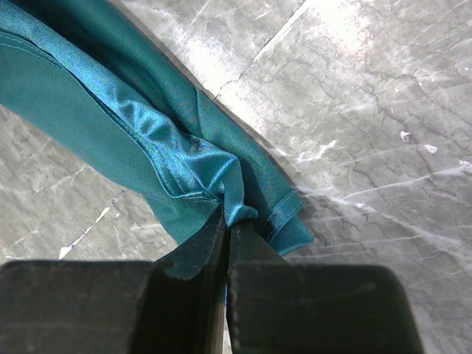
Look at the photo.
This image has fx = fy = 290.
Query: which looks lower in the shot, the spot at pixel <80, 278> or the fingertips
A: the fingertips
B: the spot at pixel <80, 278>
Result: B
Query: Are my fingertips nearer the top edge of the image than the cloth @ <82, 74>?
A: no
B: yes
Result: A
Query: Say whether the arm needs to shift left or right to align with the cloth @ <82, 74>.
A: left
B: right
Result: A
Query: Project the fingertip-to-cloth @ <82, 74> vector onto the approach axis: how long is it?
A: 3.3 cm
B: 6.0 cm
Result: B
